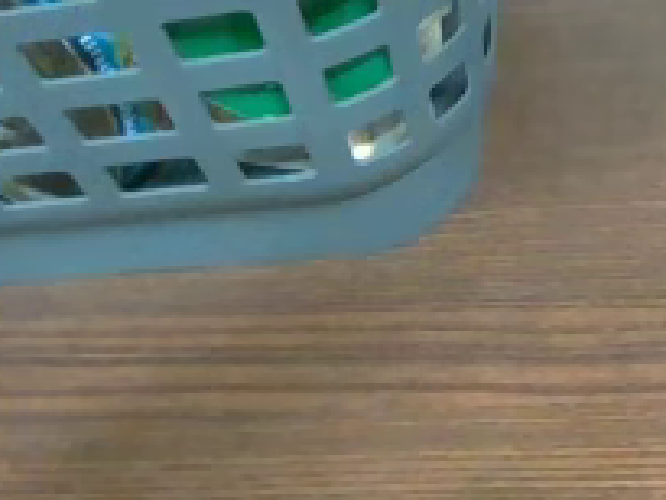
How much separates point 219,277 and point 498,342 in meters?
0.10

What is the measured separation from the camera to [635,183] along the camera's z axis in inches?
12.62

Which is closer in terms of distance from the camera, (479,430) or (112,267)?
(479,430)

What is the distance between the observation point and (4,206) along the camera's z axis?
0.33 m

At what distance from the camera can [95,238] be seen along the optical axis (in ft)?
1.12

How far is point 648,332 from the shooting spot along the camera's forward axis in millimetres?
282

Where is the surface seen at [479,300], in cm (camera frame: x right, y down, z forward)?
(4.3, 1.4, 30.8)

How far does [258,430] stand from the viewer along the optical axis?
0.982 feet

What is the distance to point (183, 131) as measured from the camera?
28.7 cm

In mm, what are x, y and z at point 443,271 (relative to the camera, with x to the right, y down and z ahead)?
(34, 6, 320)

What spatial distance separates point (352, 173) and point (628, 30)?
0.459 feet

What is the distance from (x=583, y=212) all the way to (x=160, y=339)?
133mm

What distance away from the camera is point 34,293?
14.29 inches

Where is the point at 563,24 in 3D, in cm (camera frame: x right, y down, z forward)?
(8.7, -8.5, 38.6)

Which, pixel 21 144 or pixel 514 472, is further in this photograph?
pixel 21 144

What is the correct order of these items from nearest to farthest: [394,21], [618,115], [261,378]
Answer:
1. [394,21]
2. [261,378]
3. [618,115]

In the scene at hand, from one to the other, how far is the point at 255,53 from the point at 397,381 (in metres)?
0.10

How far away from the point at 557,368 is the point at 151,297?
0.13m

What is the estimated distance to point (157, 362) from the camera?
327 mm

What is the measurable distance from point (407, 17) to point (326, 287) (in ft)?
0.32

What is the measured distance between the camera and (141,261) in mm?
351

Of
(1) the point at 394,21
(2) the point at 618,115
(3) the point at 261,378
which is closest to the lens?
(1) the point at 394,21
